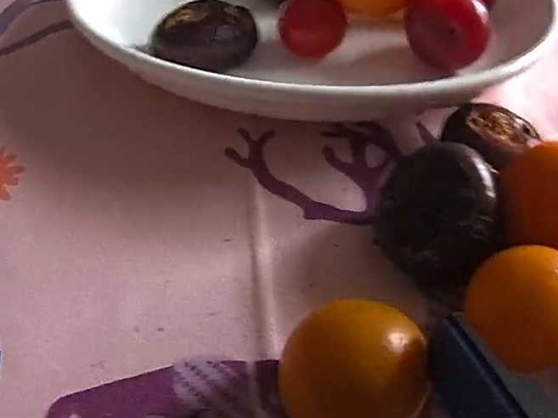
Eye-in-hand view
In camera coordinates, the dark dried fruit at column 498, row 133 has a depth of 16.8 cm.
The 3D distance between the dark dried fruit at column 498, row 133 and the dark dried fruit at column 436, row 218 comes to 5.5 cm.
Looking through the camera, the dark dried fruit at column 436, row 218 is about 14.0 cm away.
